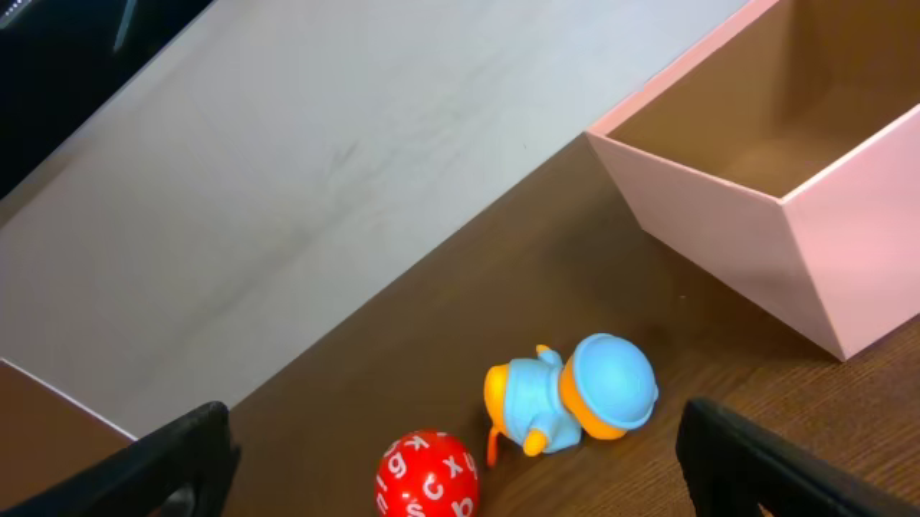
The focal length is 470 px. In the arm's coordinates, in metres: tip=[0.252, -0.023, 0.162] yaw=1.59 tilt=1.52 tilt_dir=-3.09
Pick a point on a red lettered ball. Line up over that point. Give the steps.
Red lettered ball: at (427, 478)
Where the gripper would land: below the picture
Error right in the picture ≈ -0.110 m
Error up in the picture ≈ 0.100 m
Picture right, in the arm's axes = (cos(yaw), sin(yaw)) = (cos(1.59), sin(1.59)) = (-0.019, 1.000)
Picture up, in the arm's axes = (-sin(yaw), cos(yaw)) = (-1.000, -0.019)
Move = error right × picture right + error up × picture up = -0.110 × (-0.019, 1.000) + 0.100 × (-1.000, -0.019) = (-0.098, -0.112) m
New position = tip + move = (0.252, -0.023) + (-0.098, -0.112) = (0.154, -0.135) m
Distance to move = √((-0.098)² + (-0.112)²) = 0.149 m
Already lined up (within 0.02 m)? 0.149 ≥ 0.02, so no
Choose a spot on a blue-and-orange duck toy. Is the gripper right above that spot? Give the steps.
Blue-and-orange duck toy: at (575, 395)
Where the gripper would land: below the picture
Error right in the picture ≈ -0.019 m
Error up in the picture ≈ 0.122 m
Picture right, in the arm's axes = (cos(yaw), sin(yaw)) = (cos(1.59), sin(1.59)) = (-0.019, 1.000)
Picture up, in the arm's axes = (-sin(yaw), cos(yaw)) = (-1.000, -0.019)
Move = error right × picture right + error up × picture up = -0.019 × (-0.019, 1.000) + 0.122 × (-1.000, -0.019) = (-0.122, -0.021) m
New position = tip + move = (0.252, -0.023) + (-0.122, -0.021) = (0.130, -0.044) m
Distance to move = √((-0.122)² + (-0.021)²) = 0.124 m
Lined up (within 0.02 m)? 0.124 ≥ 0.02, so no
